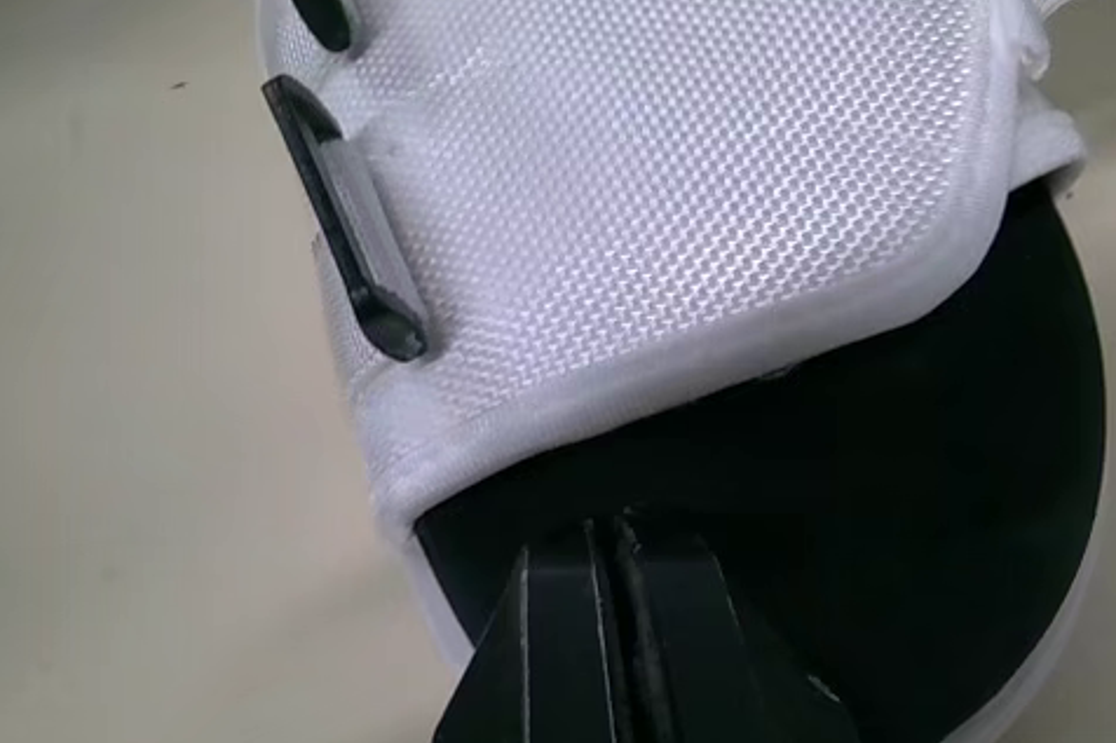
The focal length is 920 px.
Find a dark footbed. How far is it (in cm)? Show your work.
Pixel: (896, 493)
Opposite edges: (743, 386), (935, 741)
Size in pixels = sqrt((935 - 743)^2 + (741 - 386)^2) = 404 px
Real size: about 4.4 cm
Depth = focal length * real size / size in pixels = 920 * 4.4 / 404 = 10.0 cm
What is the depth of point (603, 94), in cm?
10.9
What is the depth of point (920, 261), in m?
0.10
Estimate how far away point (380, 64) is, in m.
0.12
